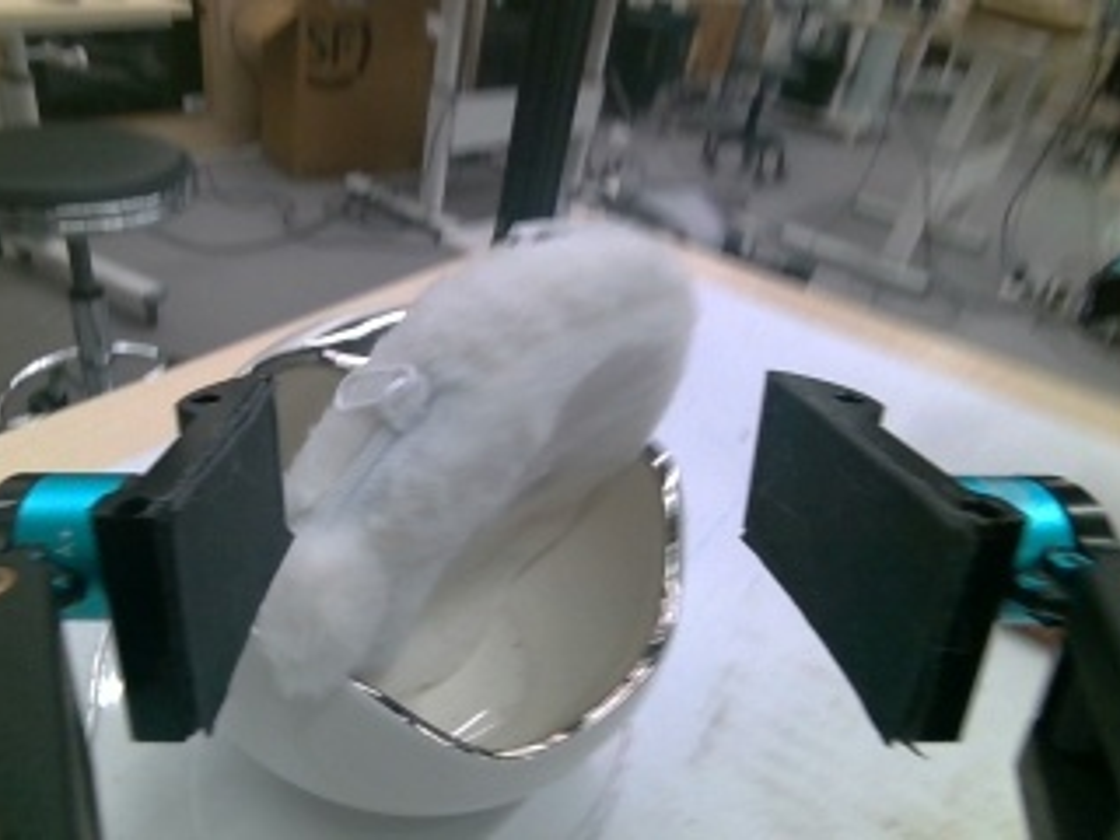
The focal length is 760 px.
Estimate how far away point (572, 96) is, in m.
1.28
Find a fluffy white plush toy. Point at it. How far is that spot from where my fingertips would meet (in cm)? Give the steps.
Where the fingertips would meet: pixel (516, 470), depth ~ 11.4 cm
Fluffy white plush toy: pixel (498, 407), depth ~ 13.3 cm
Forward = object depth - fingertip depth = 13.3 - 11.4 = 1.9 cm
Right of the fingertips ~ -0.1 cm
Down from the fingertips ~ -1.0 cm
Straight-line distance = sqrt(forward**2 + right**2 + down**2) = sqrt(1.9**2 + (-0.1)**2 + (-1.0)**2) = 2.1 cm
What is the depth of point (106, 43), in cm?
236.5
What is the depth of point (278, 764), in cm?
16.8
